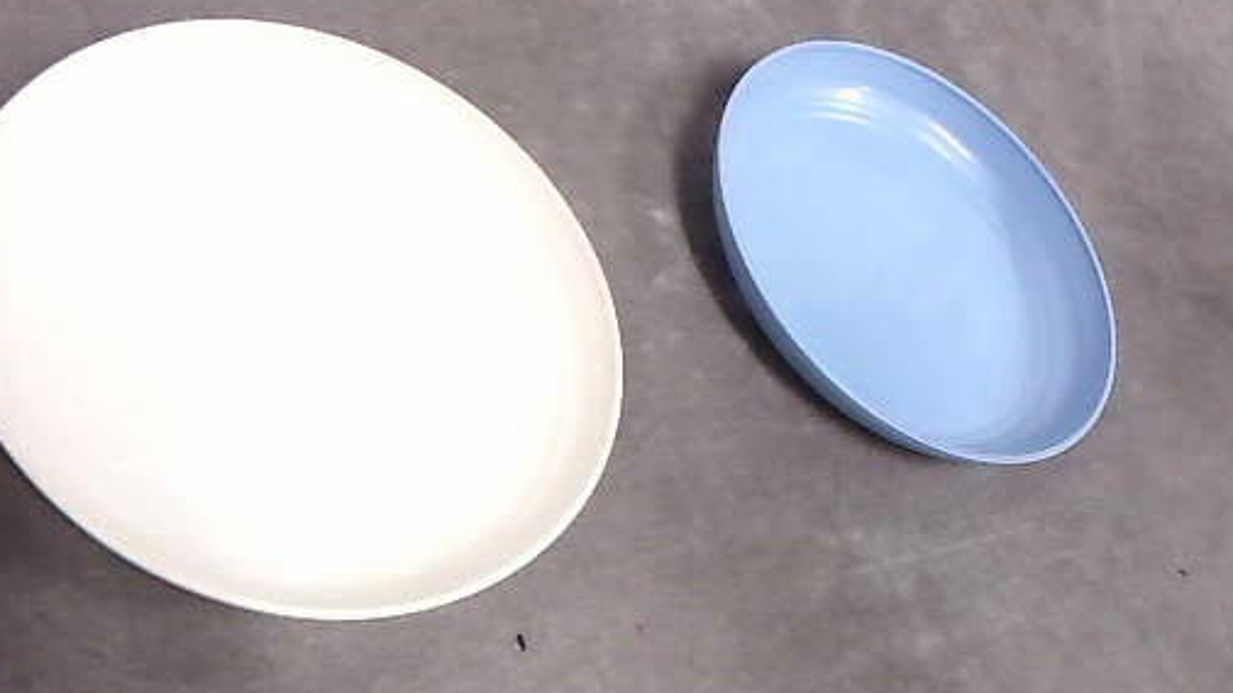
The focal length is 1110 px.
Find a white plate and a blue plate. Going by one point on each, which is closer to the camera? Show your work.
White plate: at (279, 318), depth ≈ 34.9 cm
Blue plate: at (909, 254), depth ≈ 48.4 cm
Depths: 34.9 < 48.4
Answer: white plate
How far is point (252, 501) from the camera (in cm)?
31.8
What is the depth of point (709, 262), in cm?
43.9
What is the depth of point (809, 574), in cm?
39.6
